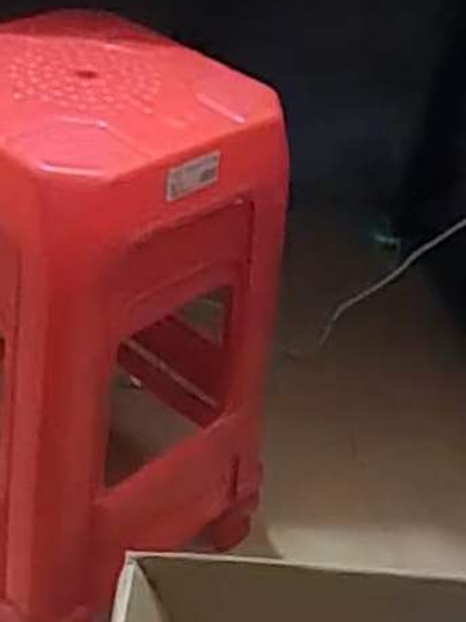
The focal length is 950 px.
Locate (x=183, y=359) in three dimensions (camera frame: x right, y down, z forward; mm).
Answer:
(-64, 61, 1189)

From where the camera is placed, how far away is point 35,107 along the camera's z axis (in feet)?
2.458

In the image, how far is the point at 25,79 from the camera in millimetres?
786

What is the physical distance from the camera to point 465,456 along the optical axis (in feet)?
4.896

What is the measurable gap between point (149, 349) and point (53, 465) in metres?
0.324

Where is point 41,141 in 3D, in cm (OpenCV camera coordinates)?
(-14.5, -12.8, 70.5)

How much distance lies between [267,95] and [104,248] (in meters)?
0.205

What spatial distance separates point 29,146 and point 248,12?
484 mm

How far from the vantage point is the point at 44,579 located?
0.901 m

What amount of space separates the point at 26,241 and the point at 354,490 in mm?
903

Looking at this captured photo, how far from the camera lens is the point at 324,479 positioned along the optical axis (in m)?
1.546

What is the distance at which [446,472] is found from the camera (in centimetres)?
149.4

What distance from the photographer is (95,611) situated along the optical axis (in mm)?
900

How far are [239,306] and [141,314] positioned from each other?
299mm

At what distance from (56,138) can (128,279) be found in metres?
0.134

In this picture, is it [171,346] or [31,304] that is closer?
[31,304]

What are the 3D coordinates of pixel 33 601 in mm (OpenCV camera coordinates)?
(-196, 285, 908)

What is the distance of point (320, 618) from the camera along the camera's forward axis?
0.778 metres

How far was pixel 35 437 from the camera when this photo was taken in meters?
0.876
